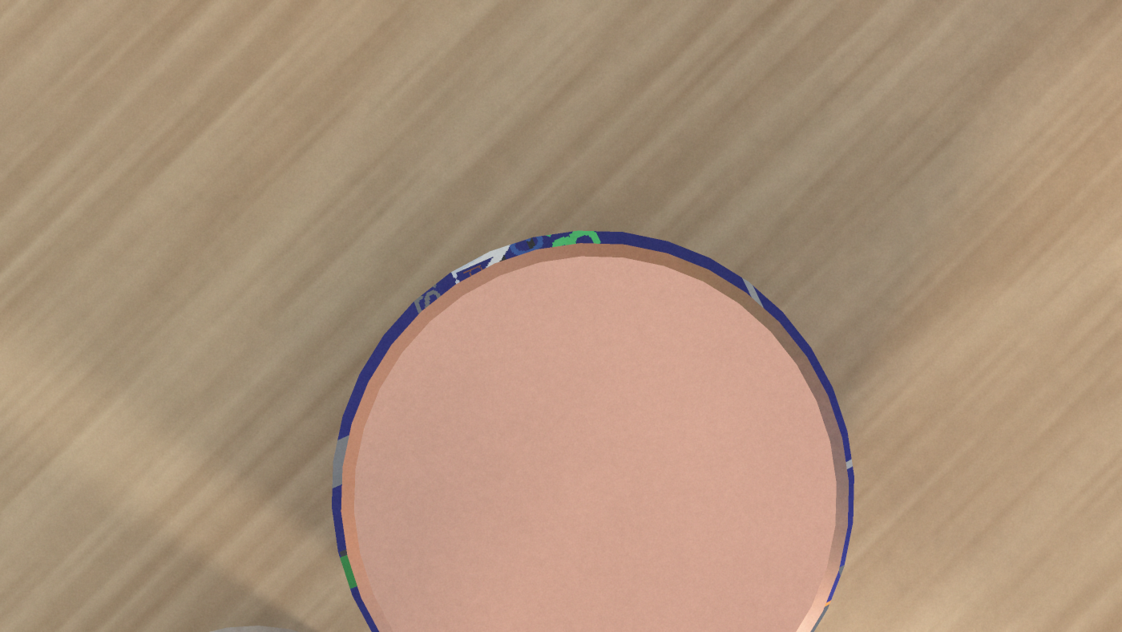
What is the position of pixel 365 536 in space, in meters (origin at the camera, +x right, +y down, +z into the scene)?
(-0.027, 0.031, 0.320)

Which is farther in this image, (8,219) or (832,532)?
(8,219)

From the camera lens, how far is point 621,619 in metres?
0.319

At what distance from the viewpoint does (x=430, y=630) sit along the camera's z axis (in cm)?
31.9

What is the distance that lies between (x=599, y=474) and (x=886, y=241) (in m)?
0.131

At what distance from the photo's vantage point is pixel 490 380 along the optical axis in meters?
0.321

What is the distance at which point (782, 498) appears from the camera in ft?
1.050

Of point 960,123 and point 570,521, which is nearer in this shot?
point 570,521

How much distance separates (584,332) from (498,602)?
0.131 feet

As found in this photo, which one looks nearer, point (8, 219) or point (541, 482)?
point (541, 482)

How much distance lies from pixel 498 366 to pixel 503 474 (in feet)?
0.050

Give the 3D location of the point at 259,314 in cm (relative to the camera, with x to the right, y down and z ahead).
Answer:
(-5.7, 0.0, 43.1)

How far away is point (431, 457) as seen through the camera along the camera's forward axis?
32.0 cm

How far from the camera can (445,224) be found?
0.432m

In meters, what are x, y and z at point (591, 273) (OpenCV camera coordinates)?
(0.004, -0.006, 0.321)

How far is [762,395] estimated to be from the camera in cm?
32.1

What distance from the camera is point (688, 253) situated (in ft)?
1.118

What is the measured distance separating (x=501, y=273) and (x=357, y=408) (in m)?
0.034

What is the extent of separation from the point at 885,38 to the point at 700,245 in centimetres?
5.3

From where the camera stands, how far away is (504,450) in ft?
1.051

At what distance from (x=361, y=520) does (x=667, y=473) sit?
0.044 m
